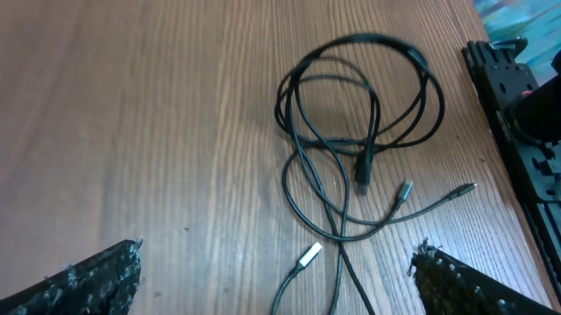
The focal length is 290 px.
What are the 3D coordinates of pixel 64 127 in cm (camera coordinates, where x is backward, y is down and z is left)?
(-33.6, -3.7, 25.9)

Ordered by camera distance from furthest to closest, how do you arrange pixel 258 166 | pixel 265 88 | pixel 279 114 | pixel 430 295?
pixel 265 88 > pixel 279 114 > pixel 258 166 > pixel 430 295

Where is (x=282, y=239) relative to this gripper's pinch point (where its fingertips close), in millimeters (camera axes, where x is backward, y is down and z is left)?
(-209, 53, -2)

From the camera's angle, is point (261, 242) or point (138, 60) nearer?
point (261, 242)

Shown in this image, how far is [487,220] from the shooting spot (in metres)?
0.33

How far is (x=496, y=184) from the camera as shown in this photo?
1.154ft

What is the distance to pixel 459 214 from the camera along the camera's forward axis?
0.33 meters

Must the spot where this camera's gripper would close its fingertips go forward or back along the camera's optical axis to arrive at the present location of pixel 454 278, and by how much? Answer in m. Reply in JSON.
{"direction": "back", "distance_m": 0.020}

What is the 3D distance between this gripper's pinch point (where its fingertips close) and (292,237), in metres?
0.22

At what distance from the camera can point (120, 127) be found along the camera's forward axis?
1.123 feet

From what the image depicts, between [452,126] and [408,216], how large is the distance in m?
0.15

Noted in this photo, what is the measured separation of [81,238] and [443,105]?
46.6 centimetres

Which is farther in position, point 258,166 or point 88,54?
point 88,54

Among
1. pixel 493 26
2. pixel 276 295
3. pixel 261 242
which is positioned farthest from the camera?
pixel 493 26

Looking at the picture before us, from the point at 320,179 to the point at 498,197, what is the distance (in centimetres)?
22.1

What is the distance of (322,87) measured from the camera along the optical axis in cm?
39.0

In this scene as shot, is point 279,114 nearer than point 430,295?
No

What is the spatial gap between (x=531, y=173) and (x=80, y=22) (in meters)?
0.63

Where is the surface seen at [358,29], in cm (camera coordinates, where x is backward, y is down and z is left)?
(-44.3, -20.2, -12.0)

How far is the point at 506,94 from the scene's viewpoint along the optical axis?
37.7 cm

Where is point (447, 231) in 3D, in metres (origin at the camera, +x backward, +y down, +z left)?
(-0.322, 0.084, -0.189)

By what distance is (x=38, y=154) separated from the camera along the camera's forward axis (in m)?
0.32

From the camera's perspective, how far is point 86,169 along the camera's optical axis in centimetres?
31.8

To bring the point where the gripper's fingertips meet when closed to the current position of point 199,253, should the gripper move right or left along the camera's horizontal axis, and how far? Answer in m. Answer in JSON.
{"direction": "left", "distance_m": 0.083}

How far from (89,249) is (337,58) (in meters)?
0.39

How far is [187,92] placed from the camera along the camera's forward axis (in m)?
0.37

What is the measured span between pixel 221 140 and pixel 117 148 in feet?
0.39
